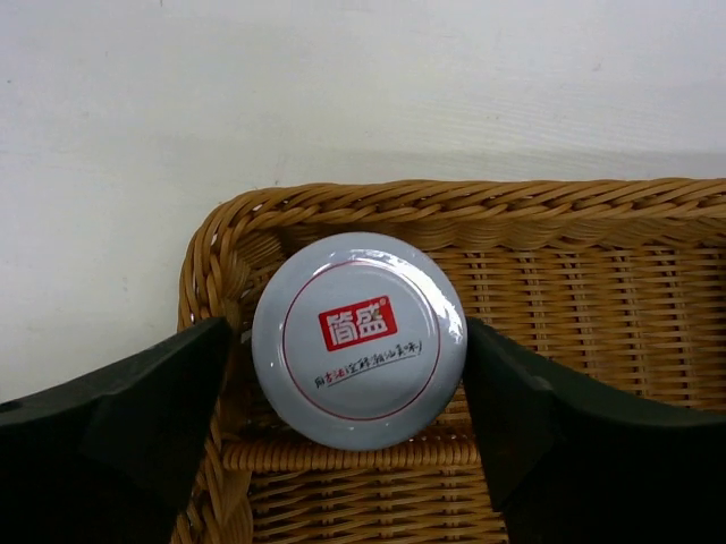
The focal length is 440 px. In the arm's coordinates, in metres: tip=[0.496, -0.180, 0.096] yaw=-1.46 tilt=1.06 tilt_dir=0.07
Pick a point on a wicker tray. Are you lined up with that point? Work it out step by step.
Wicker tray: at (601, 274)
Spot straight below the gripper: (340, 327)
Gap right in the image ≈ 0.139 m
Gap up in the image ≈ 0.031 m
Image right, in the arm's axes = (cos(yaw), sin(yaw)) = (cos(-1.46), sin(-1.46)) = (0.111, -0.994)
Image up, in the arm's axes = (-sin(yaw), cos(yaw)) = (0.994, 0.111)
Move = gap right × image right + gap up × image up = 0.139 × (0.111, -0.994) + 0.031 × (0.994, 0.111) = (0.046, -0.135) m
New position = tip + move = (0.496, -0.180) + (0.046, -0.135) = (0.542, -0.315) m
Distance to move = √(0.046² + (-0.135)²) = 0.143 m
Lined up (within 0.02 m)? 0.143 ≥ 0.02, so no
